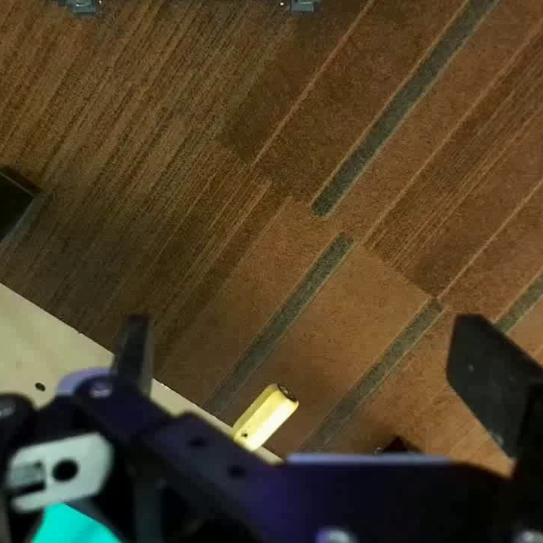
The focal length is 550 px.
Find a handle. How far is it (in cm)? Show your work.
Position in the image: (265, 416)
Edge pixels: (250, 404), (277, 429)
Apparent span = √((277 − 250)² + (429 − 404)²) = 37 px
Real span ≈ 3.9 cm
Distance = focal length × real span ÷ apparent span = 550 × 3.9 ÷ 37 = 58.0 cm
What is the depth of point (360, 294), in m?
1.342
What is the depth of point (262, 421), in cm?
57.9
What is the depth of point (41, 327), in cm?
72.8
